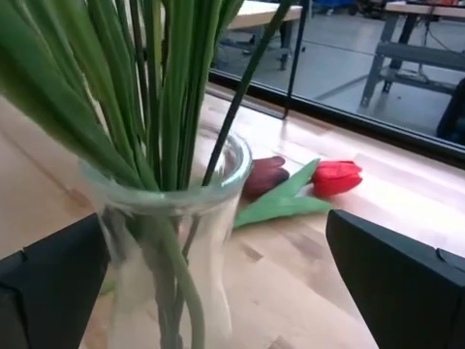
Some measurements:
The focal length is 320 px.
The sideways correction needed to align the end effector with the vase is 1.9 centimetres to the left.
